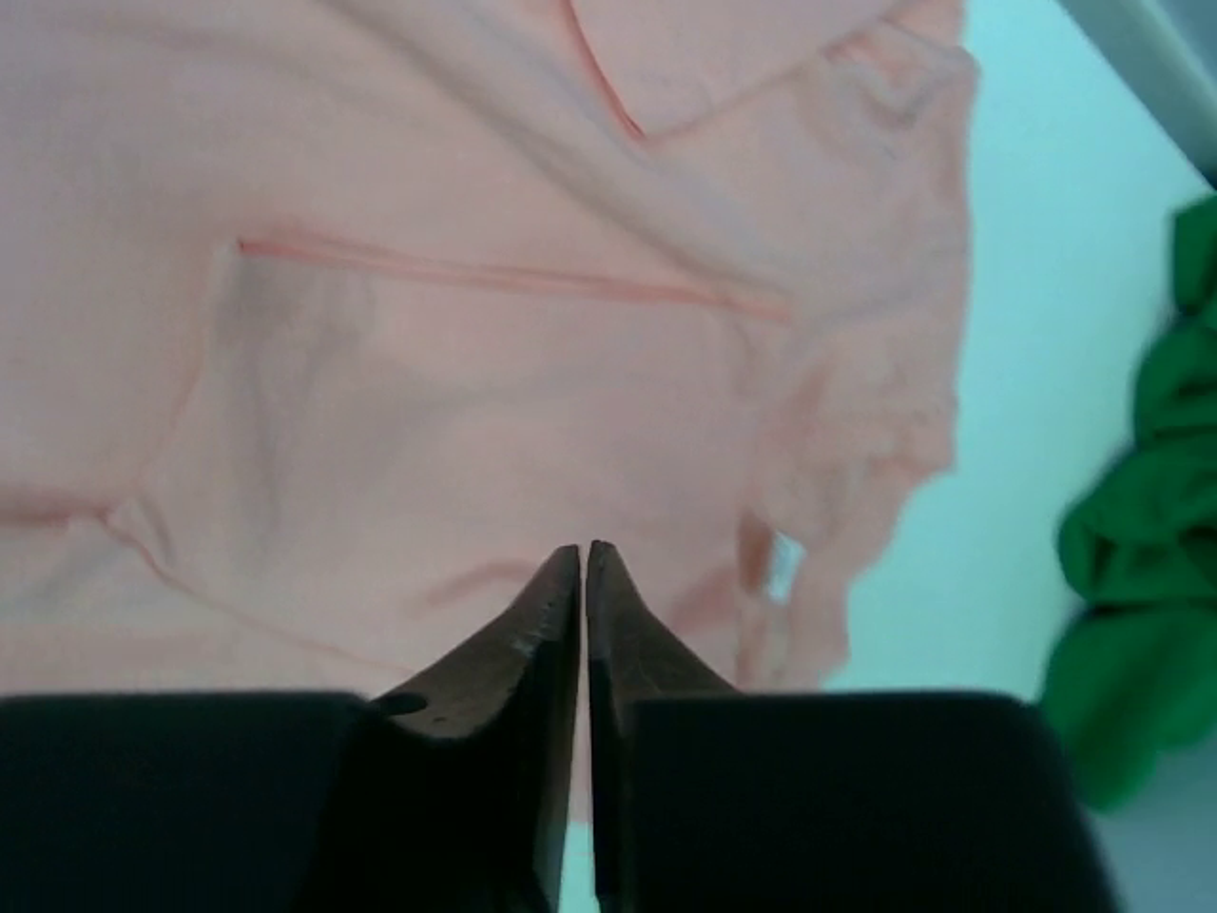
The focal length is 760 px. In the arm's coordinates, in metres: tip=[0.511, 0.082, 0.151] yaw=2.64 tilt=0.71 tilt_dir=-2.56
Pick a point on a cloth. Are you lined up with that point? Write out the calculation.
Cloth: pixel (400, 299)
Spot straight below the gripper: (474, 441)
Offset right in the picture ~ -0.020 m
Offset up in the picture ~ 0.046 m
Picture right, in the arm's axes = (cos(yaw), sin(yaw)) = (cos(2.64), sin(2.64)) = (-0.877, 0.481)
Picture up, in the arm's axes = (-sin(yaw), cos(yaw)) = (-0.481, -0.877)
Move = offset right * picture right + offset up * picture up = -0.020 * (-0.877, 0.481) + 0.046 * (-0.481, -0.877) = (-0.005, -0.050) m
New position = tip + move = (0.511, 0.082) + (-0.005, -0.050) = (0.506, 0.032) m
Distance to move = sqrt((-0.005)**2 + (-0.050)**2) = 0.050 m
Lined up (within 0.02 m)? 0.050 >= 0.02, so no
